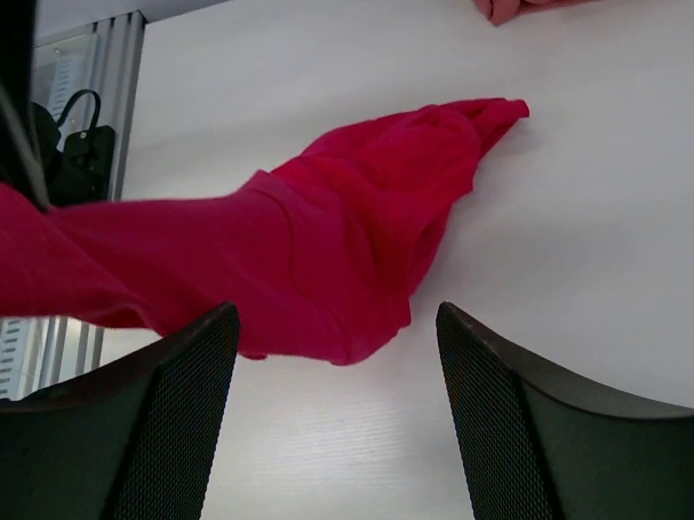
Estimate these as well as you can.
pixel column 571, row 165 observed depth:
42.1 cm.
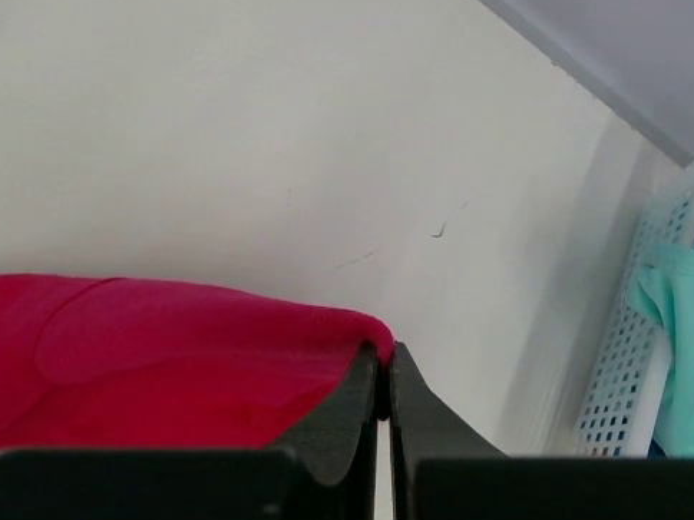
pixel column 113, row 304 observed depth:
27.8 cm.
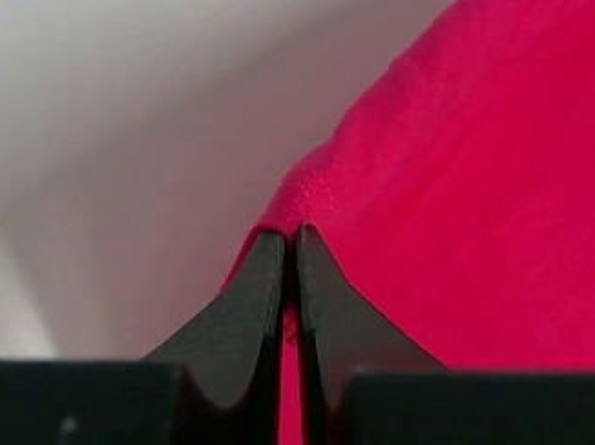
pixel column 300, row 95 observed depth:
31.5 cm.
